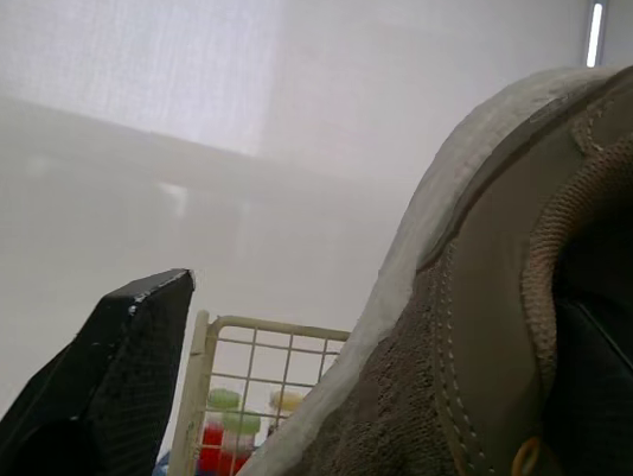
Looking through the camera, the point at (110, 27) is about 0.70 meters away.
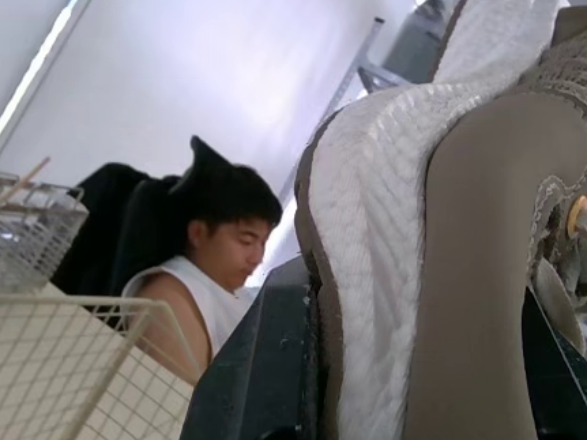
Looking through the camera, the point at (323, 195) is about 0.07 meters away.
